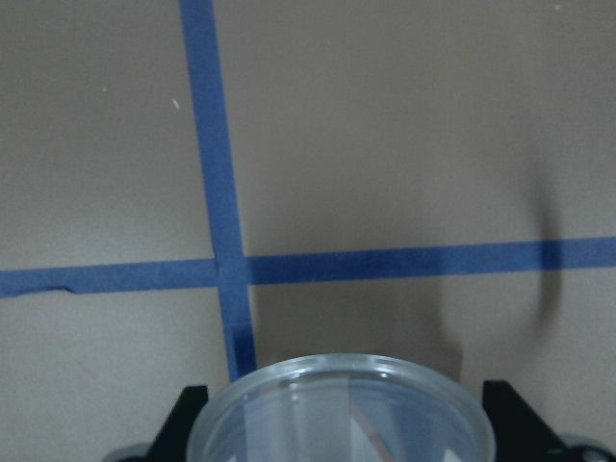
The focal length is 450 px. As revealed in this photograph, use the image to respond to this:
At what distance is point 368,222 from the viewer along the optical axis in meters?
0.142

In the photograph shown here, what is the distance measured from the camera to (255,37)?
132 millimetres

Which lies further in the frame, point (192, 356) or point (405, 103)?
point (192, 356)

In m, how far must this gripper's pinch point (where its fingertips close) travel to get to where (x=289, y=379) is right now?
0.026

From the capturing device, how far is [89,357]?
0.158 m

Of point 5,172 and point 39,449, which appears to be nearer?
point 5,172

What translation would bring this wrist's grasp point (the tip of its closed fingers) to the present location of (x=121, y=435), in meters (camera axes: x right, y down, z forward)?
(-0.081, 0.017, 0.003)

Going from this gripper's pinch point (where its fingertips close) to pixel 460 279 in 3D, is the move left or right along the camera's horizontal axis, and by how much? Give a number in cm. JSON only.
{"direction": "right", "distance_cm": 3.7}

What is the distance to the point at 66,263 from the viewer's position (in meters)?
0.151

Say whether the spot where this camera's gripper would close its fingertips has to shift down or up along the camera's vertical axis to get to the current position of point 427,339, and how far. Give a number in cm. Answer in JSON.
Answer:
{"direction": "up", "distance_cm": 2.2}

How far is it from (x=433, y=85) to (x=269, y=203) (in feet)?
0.200

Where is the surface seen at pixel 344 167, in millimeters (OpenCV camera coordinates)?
(11, -20, 139)

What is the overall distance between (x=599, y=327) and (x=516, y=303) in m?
0.028

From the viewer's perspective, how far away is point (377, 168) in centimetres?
13.8

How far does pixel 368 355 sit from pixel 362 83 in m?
0.087

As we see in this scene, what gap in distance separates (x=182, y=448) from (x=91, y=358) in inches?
2.43

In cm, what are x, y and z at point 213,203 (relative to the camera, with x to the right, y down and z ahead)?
(-3.1, -0.9, 14.4)

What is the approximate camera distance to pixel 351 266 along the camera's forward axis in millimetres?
145

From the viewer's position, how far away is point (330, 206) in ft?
0.465

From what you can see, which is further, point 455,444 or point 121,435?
point 121,435

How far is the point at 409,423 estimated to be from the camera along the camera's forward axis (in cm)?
14.2

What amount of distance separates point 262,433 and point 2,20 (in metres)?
0.152

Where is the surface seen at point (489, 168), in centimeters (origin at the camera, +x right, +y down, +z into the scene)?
(5.5, -1.9, 13.6)

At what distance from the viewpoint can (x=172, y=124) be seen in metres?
0.140

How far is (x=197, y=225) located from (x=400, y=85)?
7.7 centimetres
